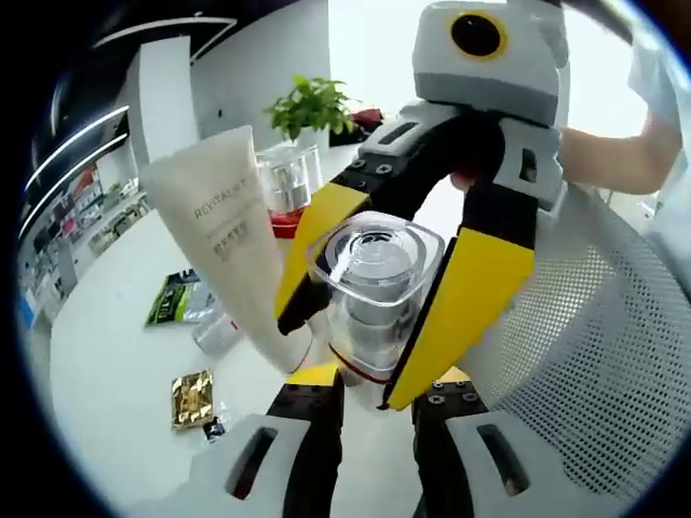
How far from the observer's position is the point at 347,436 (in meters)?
0.137

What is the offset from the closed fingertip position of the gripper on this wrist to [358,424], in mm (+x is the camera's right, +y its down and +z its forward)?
(-4, 72, 20)

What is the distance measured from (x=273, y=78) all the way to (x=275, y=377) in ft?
9.114

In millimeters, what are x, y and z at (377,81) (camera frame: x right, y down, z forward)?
(95, -1750, 1666)

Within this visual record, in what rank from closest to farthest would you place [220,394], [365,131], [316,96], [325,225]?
[325,225], [220,394], [316,96], [365,131]

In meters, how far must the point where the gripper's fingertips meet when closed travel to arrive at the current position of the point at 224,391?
0.151

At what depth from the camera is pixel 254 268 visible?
101 mm

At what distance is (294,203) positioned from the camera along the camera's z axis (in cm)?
12.4

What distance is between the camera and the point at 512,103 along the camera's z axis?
0.224 feet

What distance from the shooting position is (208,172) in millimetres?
71

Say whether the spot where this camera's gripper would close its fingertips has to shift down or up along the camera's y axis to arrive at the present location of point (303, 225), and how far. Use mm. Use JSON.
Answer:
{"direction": "up", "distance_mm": 64}

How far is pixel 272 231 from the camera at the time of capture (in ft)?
0.374

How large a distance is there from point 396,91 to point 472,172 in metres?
2.251

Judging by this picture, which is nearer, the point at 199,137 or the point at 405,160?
the point at 405,160

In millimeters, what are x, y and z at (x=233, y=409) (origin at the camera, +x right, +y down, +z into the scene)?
(-118, 127, 146)

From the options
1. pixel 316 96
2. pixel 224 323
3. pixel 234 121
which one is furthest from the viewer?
pixel 234 121

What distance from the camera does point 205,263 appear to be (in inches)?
3.02

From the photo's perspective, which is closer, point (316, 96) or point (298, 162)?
point (298, 162)

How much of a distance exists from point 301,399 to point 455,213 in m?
0.395

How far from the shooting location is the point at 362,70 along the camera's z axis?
1616 mm

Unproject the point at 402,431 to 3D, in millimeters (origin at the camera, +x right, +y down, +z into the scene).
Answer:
(26, 126, 139)

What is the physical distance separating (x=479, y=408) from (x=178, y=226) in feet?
0.423

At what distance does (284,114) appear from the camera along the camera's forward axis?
0.733m

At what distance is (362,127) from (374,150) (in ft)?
3.781

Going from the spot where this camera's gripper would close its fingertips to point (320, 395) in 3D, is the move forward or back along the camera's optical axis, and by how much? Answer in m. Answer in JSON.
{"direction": "back", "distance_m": 0.044}

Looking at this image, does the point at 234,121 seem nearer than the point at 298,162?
No

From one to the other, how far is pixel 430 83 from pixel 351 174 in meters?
0.073
